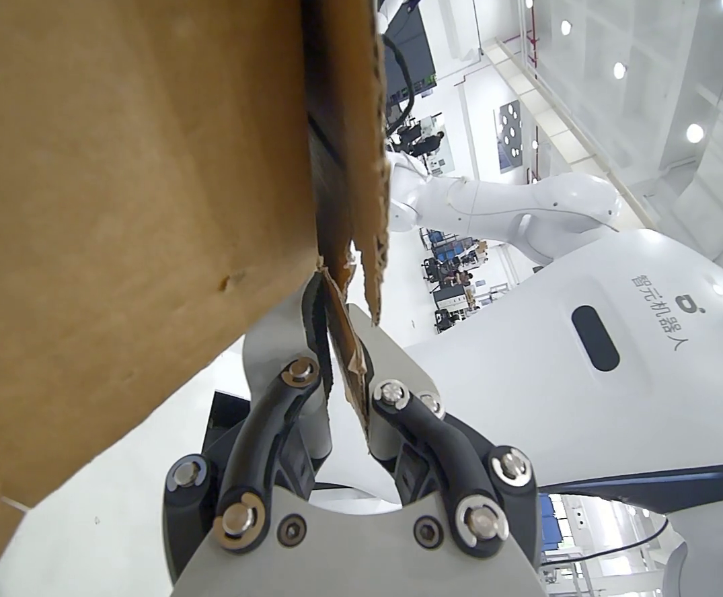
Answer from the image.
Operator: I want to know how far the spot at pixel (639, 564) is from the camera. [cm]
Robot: Around 393.3 centimeters
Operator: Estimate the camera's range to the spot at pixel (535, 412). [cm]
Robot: Around 32.0 centimeters
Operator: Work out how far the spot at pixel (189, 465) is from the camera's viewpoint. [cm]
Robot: Around 7.1 centimeters
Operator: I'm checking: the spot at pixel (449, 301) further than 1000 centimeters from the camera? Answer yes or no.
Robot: No
